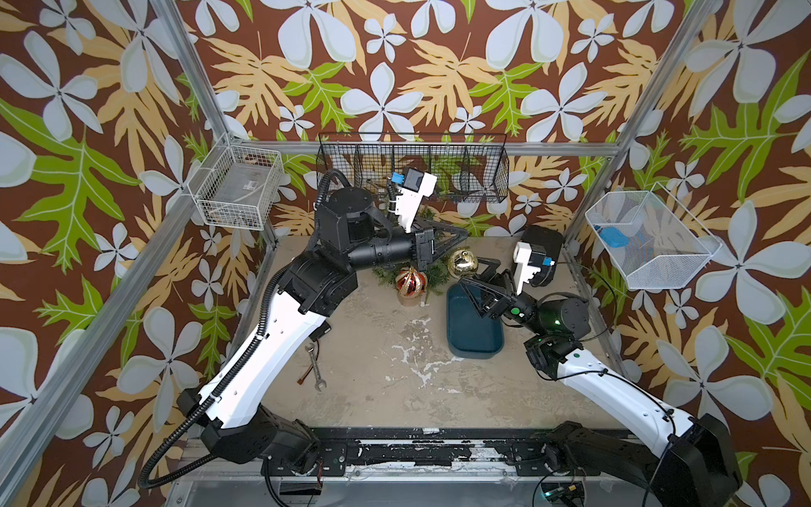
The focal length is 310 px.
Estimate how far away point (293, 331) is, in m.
0.40
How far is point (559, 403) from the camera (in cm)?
84.7
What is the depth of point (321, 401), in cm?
84.8
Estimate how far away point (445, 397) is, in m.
0.86
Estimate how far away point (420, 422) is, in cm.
81.7
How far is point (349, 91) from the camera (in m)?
0.84
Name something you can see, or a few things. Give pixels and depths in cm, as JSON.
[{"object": "white wire basket", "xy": [238, 186], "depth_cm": 87.4}, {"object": "white mesh basket", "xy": [665, 248], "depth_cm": 80.1}, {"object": "black base rail", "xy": [437, 451], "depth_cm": 77.4}, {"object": "silver wrench", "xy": [309, 347], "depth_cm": 93.9}, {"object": "blue object in basket", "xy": [613, 235], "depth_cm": 88.0}]
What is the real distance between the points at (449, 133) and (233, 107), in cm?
62.7
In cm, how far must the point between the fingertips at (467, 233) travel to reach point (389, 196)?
14.2
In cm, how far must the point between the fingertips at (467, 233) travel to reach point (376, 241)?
15.2
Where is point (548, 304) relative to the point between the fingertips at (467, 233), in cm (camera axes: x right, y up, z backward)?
15.3, -12.0, -4.4
